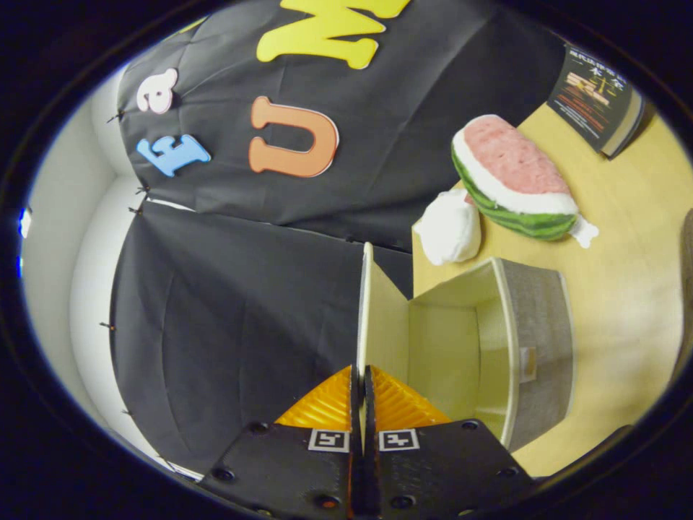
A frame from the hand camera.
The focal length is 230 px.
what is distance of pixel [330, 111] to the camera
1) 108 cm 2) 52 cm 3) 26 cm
2

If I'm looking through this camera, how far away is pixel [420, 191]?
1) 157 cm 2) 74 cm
2

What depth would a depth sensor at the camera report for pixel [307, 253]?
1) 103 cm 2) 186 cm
1

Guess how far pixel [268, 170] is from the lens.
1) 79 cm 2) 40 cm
1

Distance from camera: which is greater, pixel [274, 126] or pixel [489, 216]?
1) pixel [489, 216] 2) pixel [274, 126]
2

